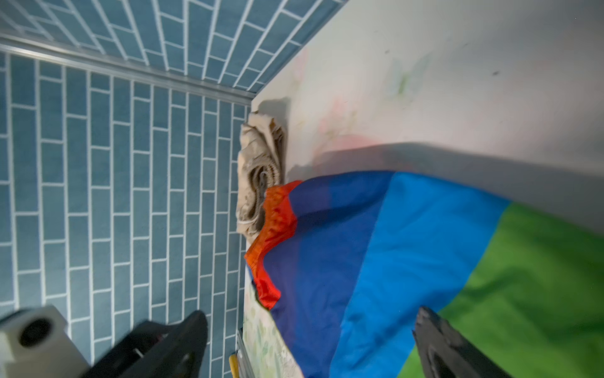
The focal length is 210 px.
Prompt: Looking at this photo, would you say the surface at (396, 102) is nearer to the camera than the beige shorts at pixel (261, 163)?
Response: yes

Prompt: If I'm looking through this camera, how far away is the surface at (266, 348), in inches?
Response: approx. 18.8 inches

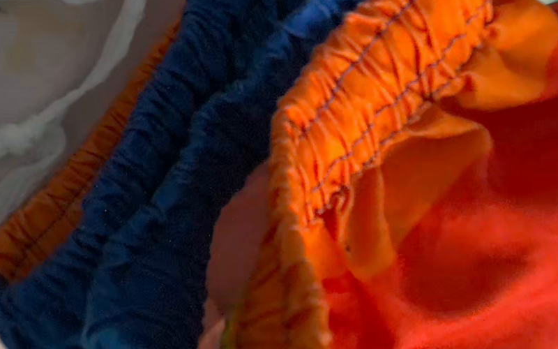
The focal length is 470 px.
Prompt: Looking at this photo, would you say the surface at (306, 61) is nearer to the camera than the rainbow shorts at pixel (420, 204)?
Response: yes

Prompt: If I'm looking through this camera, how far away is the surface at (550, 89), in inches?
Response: approx. 5.3 inches

